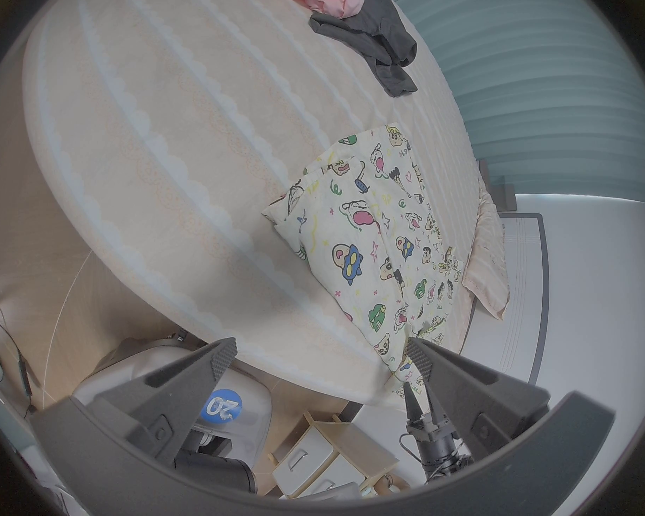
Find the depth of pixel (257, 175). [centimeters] 15.7cm.
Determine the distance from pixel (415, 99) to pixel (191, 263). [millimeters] 579mm.
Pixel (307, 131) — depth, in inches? 7.2in.
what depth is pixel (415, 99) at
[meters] 0.342m.
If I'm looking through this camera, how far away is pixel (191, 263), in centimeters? 13.2cm.
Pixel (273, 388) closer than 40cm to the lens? No.
